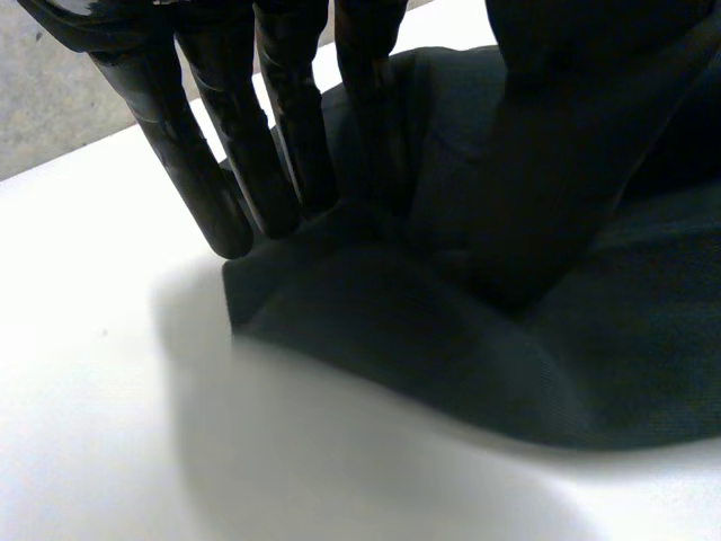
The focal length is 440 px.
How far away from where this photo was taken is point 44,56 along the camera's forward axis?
16.23 inches

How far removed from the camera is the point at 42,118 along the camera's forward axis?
430 mm

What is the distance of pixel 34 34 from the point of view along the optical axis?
40.2 centimetres

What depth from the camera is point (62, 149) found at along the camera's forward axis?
44.9 cm
